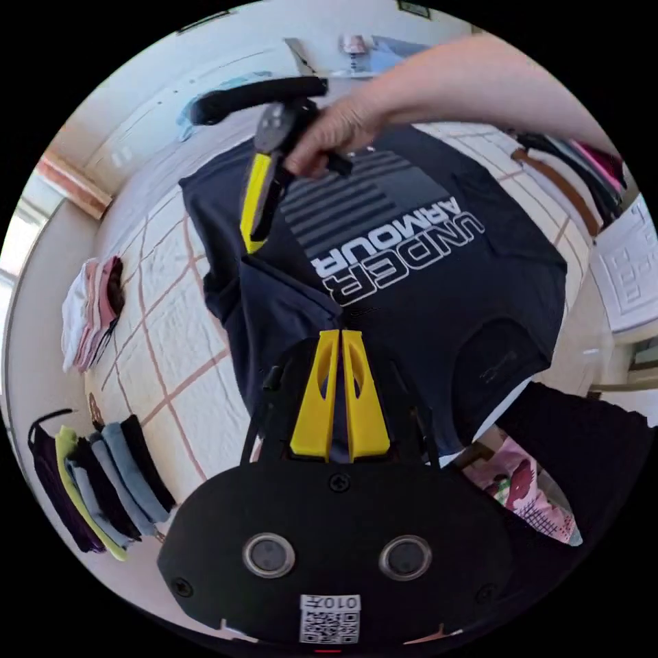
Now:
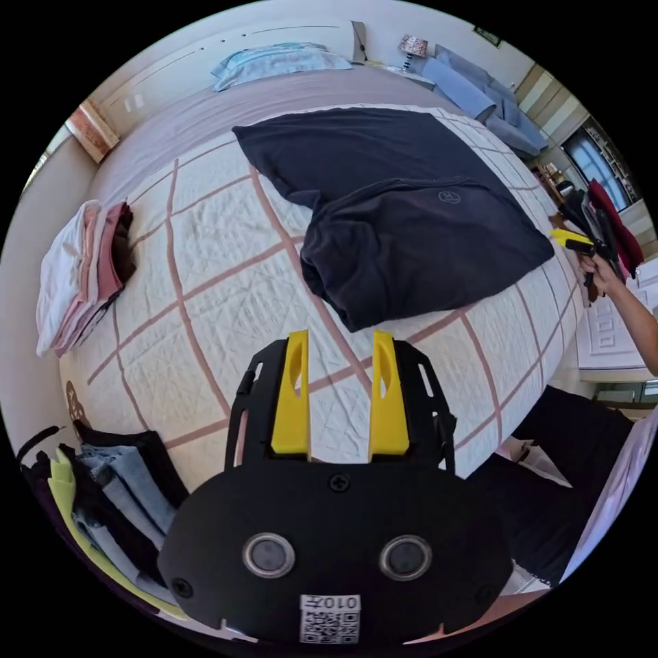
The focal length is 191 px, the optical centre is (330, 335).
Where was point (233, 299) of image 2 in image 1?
[166, 312]
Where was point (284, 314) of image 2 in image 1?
[189, 315]
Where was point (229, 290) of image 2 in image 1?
[164, 306]
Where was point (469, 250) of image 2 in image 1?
[356, 208]
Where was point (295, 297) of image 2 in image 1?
[195, 301]
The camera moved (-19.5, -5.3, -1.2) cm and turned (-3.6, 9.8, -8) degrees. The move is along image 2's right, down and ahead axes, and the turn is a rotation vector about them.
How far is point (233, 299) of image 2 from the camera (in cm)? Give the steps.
In image 1: (166, 312)
Lens distortion: too large to triangulate
Depth by eye ≈ 21.3 cm
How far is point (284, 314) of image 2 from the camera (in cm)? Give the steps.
In image 1: (189, 315)
Lens distortion: too large to triangulate
Depth by eye ≈ 21.5 cm
